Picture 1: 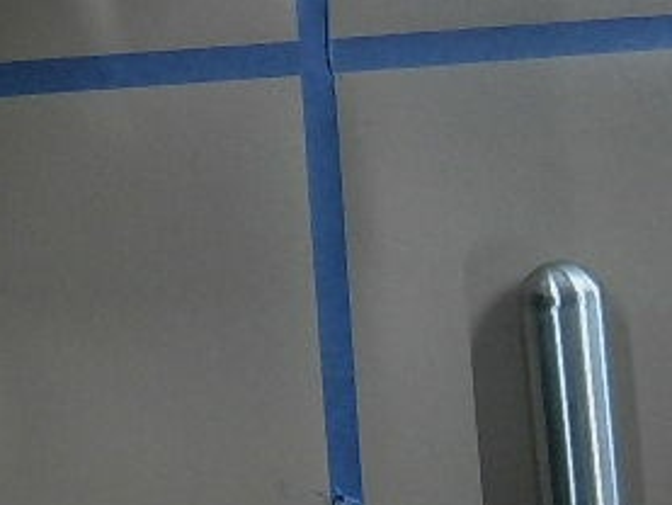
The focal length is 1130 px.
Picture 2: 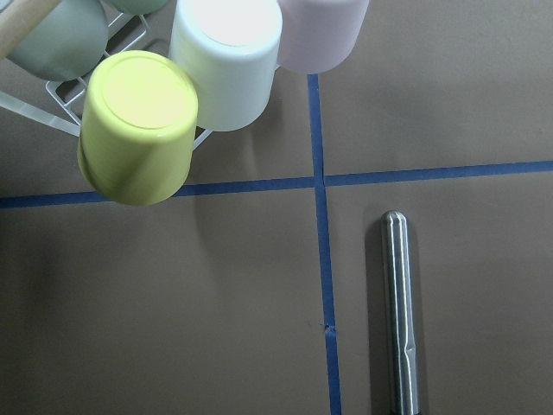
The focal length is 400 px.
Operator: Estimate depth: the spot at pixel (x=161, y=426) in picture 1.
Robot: 12.8 inches
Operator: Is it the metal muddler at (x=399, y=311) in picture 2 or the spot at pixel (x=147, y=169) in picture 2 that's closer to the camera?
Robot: The spot at pixel (x=147, y=169) in picture 2
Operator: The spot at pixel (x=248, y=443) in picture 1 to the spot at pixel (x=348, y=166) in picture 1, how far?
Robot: 3.4 inches
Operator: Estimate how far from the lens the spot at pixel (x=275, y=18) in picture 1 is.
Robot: 12.8 inches
